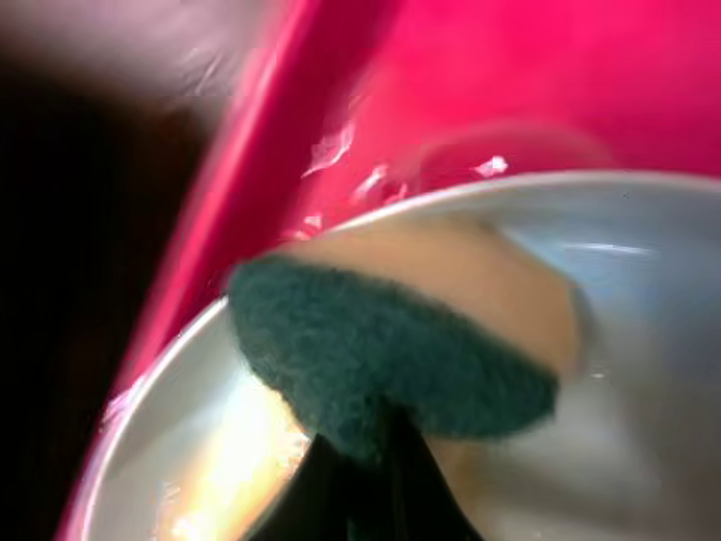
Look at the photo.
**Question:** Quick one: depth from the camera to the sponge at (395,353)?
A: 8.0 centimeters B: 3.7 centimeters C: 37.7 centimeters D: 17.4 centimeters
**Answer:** A

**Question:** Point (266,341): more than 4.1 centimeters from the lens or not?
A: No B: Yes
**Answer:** B

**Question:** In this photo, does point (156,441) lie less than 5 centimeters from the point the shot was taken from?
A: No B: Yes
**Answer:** A

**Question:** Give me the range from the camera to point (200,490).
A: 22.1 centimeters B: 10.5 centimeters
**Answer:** B

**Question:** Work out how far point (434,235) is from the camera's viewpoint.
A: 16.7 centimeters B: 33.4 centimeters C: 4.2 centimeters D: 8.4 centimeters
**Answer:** D

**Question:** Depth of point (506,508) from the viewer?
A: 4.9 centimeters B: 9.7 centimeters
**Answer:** B

